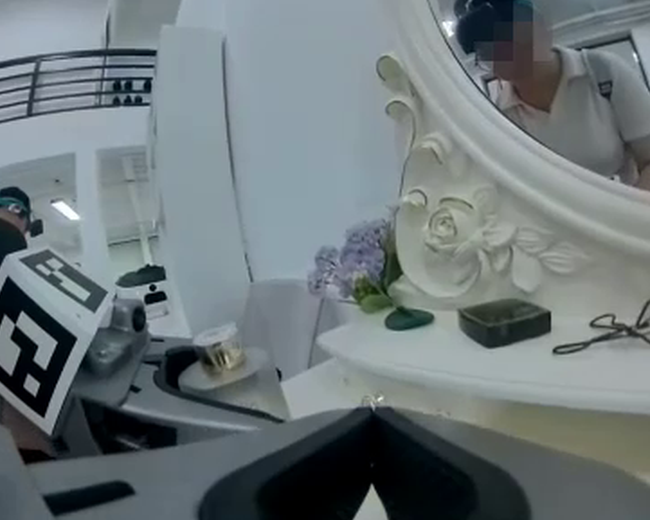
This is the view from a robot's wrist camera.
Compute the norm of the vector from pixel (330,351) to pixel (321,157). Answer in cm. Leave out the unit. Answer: 39.4
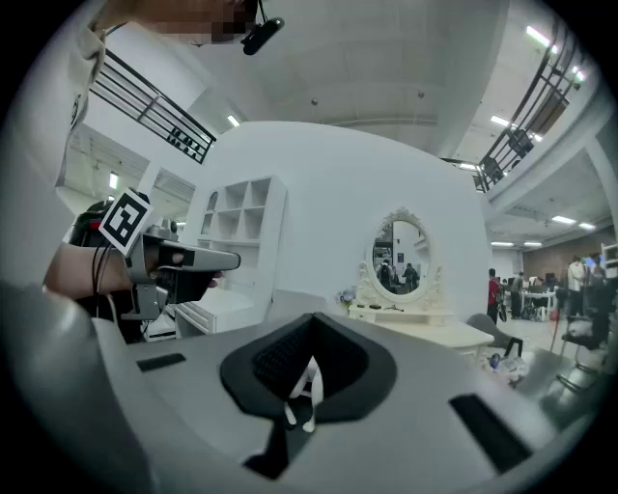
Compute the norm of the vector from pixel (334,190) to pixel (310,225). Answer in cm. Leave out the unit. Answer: 39.6
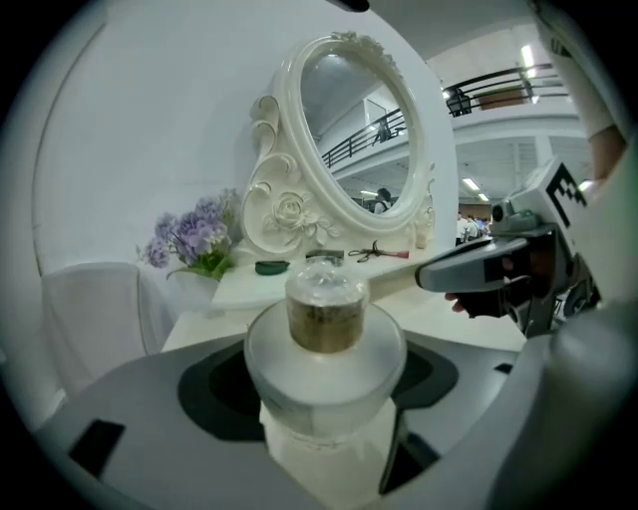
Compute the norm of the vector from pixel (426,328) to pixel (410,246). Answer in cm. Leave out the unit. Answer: 30.5
